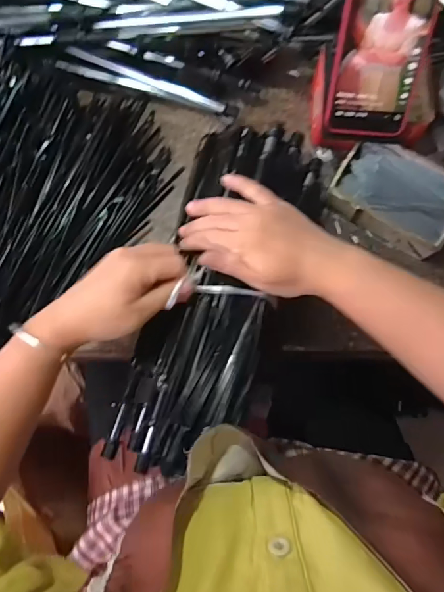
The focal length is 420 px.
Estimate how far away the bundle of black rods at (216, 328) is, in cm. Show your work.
Edges: (280, 124), (167, 477)
Actual span: about 34.7 cm
Span in pixels = sqrt((280 - 167)^2 + (477 - 124)^2) = 371 px
Distance = focal length * actual span / span in pixels = 420 * 34.7 / 371 = 39.3 cm
